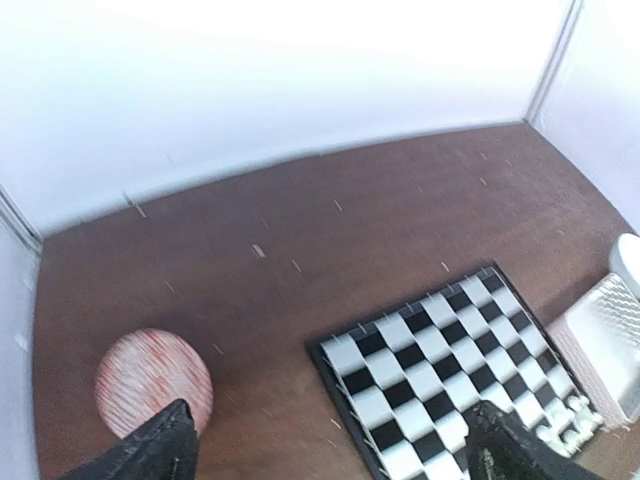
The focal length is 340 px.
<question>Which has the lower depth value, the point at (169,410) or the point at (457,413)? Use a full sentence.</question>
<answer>Out of the point at (169,410) and the point at (457,413), closest to the camera is the point at (169,410).</answer>
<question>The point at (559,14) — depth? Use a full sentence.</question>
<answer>From the lens, the point at (559,14) is about 53.0 centimeters away.</answer>
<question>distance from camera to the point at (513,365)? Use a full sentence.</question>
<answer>By my estimate, the point at (513,365) is 34.0 centimeters from the camera.</answer>
